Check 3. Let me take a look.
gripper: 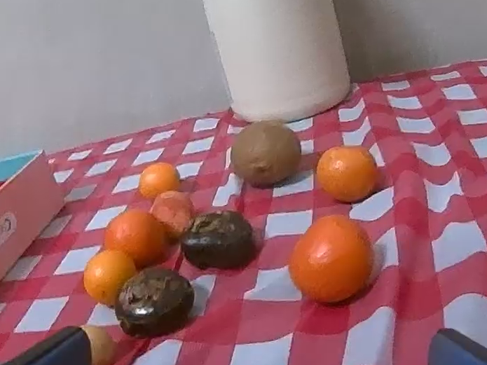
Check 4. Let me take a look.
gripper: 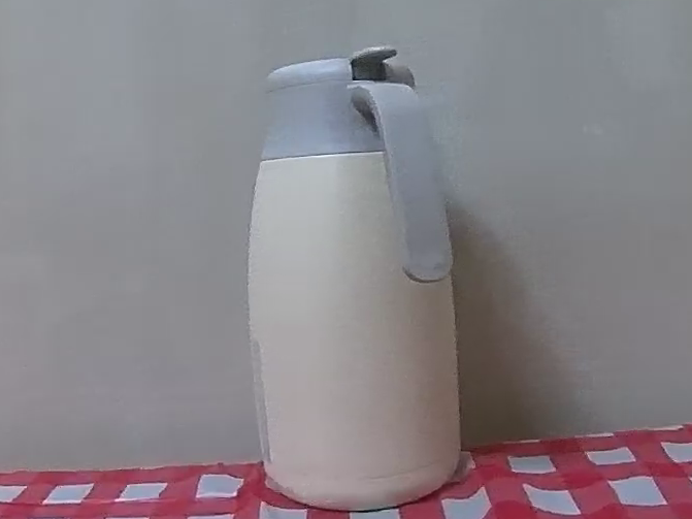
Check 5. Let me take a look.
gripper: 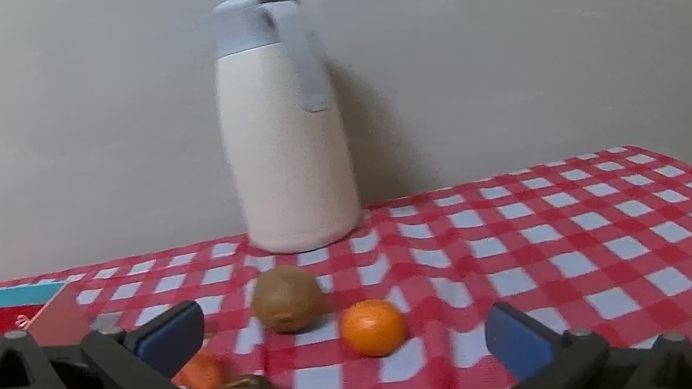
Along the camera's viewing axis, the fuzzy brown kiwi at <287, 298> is 29 centimetres out.
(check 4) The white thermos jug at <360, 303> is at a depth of 41 centimetres.
